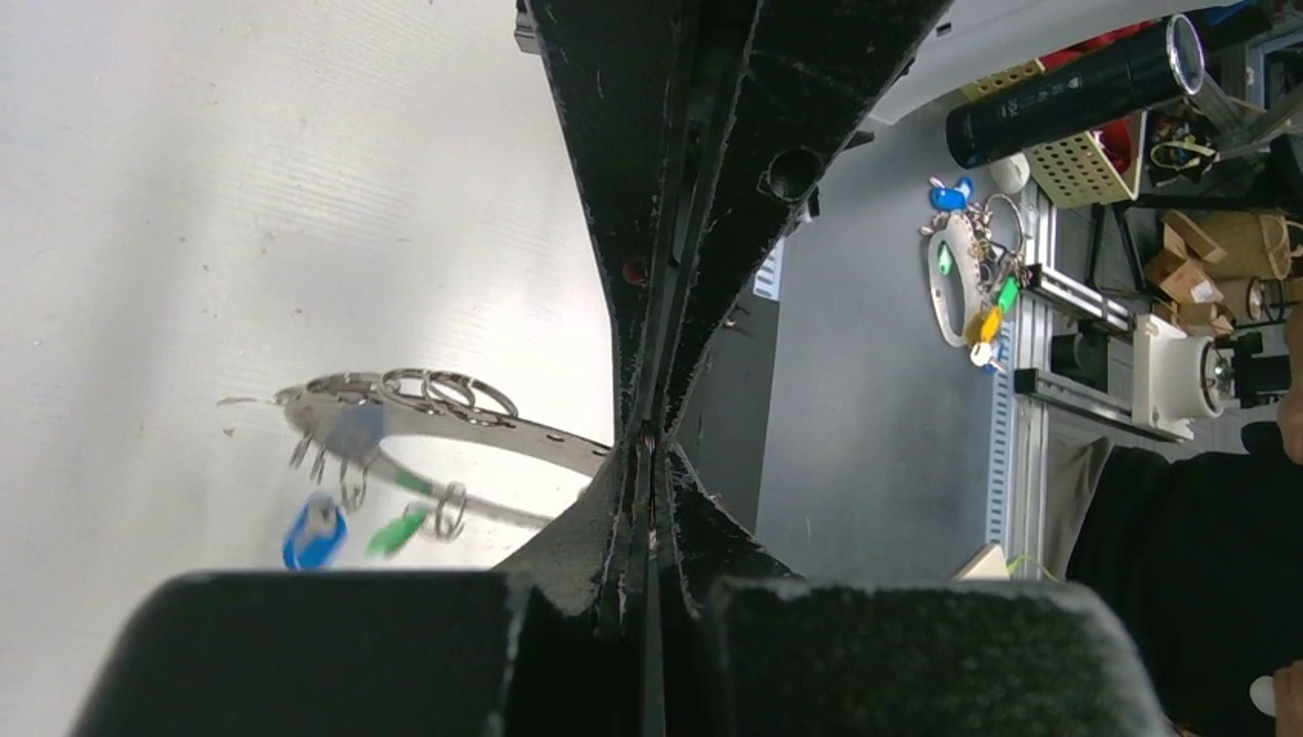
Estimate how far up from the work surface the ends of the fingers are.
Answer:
approximately 11.2 inches
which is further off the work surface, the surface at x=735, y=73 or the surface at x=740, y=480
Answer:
the surface at x=735, y=73
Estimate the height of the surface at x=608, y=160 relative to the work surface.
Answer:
approximately 12.6 inches
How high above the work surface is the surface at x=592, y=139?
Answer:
approximately 12.7 inches
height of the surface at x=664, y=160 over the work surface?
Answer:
approximately 12.8 inches
